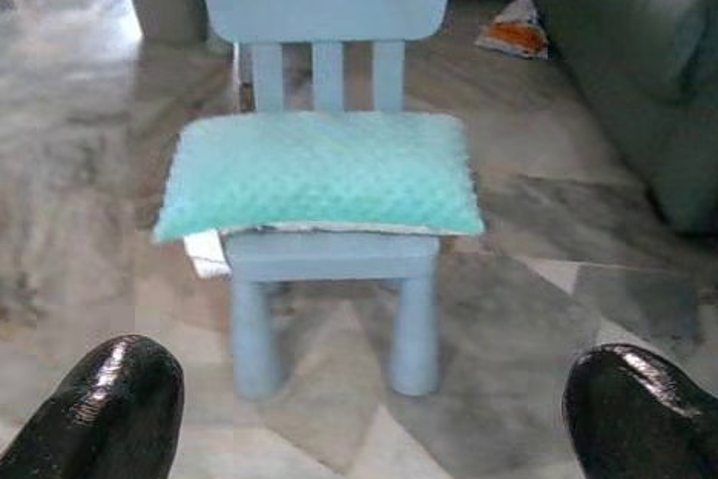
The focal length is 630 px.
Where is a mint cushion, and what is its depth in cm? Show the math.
Pixel: (387, 172)
Edge pixels: (169, 177), (468, 171)
Apparent size = √((468 − 169)² + (177 − 171)²) = 299 px
Actual size ≈ 38.6 cm
Depth = focal length × actual size ÷ apparent size = 630 × 38.6 ÷ 299 = 81.3 cm
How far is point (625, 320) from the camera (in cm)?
109.2
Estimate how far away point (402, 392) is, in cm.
97.4
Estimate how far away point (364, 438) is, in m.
0.924
